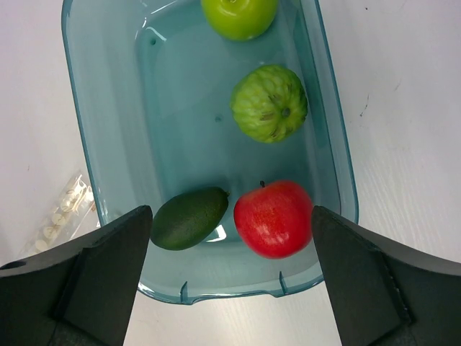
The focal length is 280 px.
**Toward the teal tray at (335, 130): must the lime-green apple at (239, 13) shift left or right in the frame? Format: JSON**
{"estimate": "right"}

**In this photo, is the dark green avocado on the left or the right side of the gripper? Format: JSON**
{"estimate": "left"}

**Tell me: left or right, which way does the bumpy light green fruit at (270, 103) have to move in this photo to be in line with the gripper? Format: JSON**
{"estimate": "left"}

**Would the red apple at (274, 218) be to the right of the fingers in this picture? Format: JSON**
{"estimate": true}

